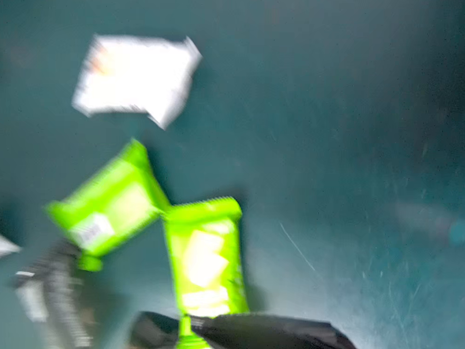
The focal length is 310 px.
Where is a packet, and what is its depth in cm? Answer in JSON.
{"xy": [200, 225], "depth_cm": 21.3}
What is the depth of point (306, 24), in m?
0.23
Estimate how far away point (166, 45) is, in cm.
22.3
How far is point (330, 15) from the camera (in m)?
0.23
